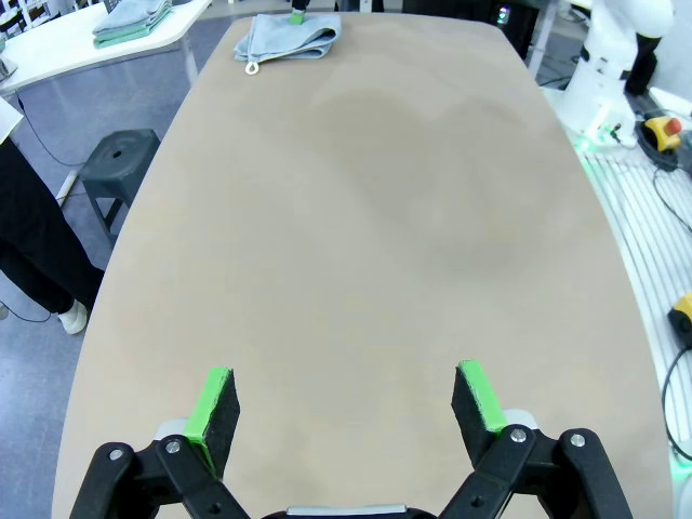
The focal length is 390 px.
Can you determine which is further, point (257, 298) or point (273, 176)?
point (273, 176)

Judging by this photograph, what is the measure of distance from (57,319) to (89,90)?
191.6 cm

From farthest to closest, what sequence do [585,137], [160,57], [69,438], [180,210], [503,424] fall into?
[160,57] > [585,137] > [180,210] > [69,438] > [503,424]

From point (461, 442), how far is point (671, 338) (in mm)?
482

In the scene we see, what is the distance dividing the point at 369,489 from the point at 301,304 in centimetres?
17.5

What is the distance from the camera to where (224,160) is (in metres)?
0.471

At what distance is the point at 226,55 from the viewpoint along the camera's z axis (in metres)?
0.639

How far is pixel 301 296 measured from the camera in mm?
365

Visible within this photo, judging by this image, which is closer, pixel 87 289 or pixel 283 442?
pixel 283 442

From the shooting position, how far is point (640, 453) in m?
0.269

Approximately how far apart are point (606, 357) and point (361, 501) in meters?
0.272

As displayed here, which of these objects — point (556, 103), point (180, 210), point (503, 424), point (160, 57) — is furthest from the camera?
point (160, 57)

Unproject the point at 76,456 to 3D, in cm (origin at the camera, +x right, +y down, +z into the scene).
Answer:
(-24.9, 17.6, 27.1)

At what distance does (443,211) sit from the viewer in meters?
0.423

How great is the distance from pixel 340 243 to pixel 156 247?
7.98 inches

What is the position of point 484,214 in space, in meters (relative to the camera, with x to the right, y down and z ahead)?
(0.157, -0.059, 0.422)

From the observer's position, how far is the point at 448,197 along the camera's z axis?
0.434 m

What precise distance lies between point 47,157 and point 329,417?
2.534m

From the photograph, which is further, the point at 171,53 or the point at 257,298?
the point at 171,53

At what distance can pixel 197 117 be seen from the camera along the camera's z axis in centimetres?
52.6

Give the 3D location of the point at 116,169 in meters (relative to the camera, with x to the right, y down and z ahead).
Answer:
(-0.771, -0.328, 1.138)

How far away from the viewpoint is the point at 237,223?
41.3cm

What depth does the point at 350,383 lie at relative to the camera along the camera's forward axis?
1.055 ft
